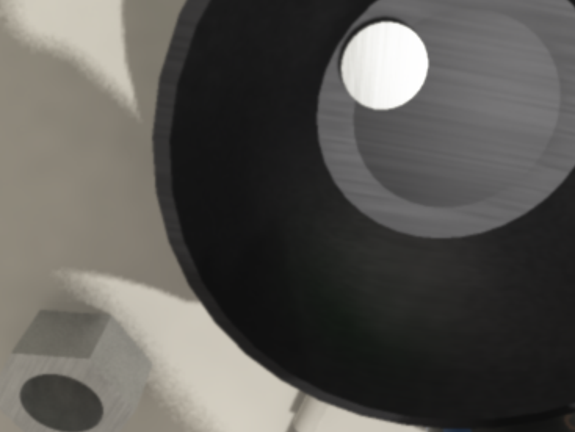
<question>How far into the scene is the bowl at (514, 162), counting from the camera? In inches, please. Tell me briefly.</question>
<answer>Somewhere near 5.8 inches.</answer>
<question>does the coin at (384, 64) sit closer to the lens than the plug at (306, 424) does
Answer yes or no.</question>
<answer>yes</answer>
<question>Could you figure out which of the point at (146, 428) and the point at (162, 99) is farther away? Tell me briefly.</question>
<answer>the point at (146, 428)</answer>
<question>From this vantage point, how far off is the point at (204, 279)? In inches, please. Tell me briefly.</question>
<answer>Roughly 4.8 inches.</answer>
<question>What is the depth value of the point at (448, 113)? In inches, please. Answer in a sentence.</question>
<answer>Its depth is about 5.6 inches.</answer>
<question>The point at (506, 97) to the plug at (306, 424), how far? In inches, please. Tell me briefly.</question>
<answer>4.6 inches or so.</answer>
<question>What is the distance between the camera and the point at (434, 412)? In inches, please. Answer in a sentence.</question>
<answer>The point at (434, 412) sits about 5.3 inches away.</answer>
